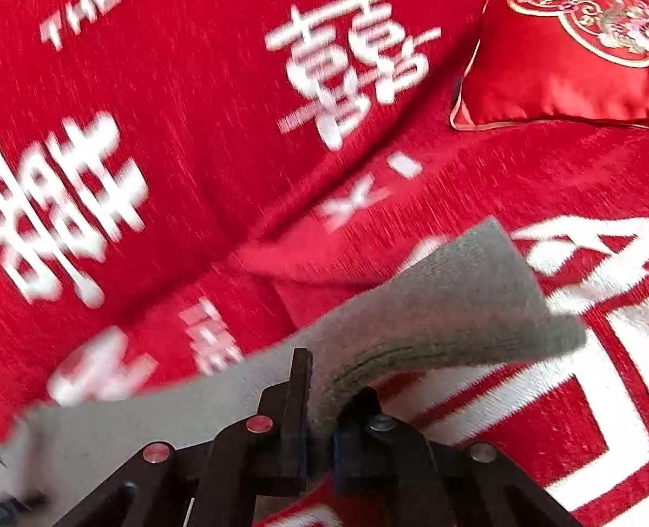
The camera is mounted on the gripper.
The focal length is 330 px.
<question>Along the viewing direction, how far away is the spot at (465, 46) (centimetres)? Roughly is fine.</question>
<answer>around 26 cm</answer>
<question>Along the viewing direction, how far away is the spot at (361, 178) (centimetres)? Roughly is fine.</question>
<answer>around 30 cm</answer>
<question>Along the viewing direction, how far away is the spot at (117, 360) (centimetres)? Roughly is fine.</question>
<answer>around 29 cm</answer>
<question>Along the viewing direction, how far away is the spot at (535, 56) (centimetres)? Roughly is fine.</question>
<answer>around 21 cm</answer>
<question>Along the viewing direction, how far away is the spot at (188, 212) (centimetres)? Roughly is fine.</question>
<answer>around 28 cm</answer>
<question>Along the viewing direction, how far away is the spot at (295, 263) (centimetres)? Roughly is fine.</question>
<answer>around 26 cm</answer>
